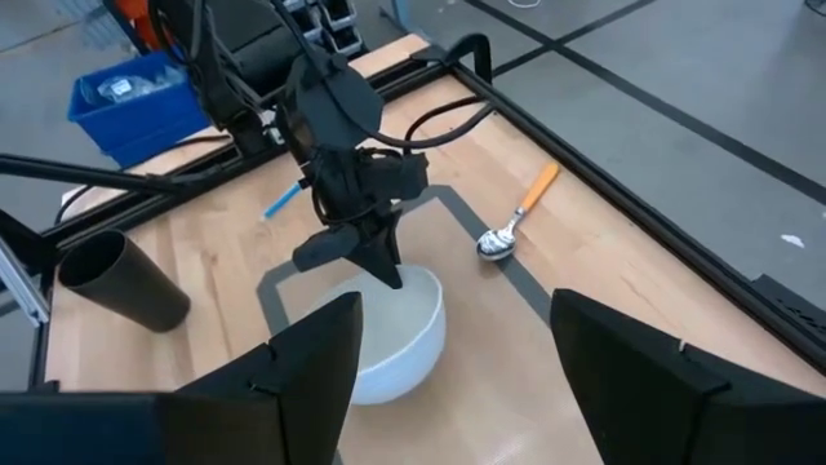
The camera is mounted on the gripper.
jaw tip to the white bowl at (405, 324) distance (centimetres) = 32.4
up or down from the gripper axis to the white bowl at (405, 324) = down
